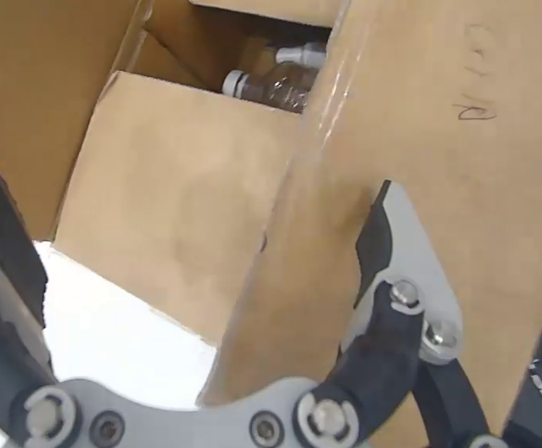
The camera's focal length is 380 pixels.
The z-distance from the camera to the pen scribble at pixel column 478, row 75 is 5.7 inches.
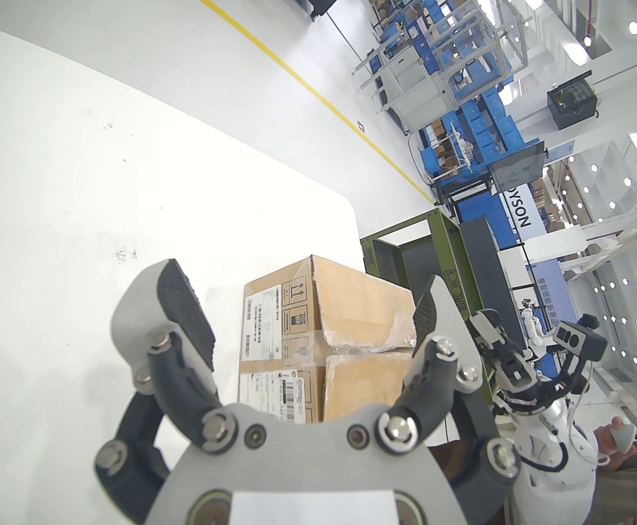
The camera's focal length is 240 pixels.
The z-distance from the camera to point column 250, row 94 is 62.2 inches.
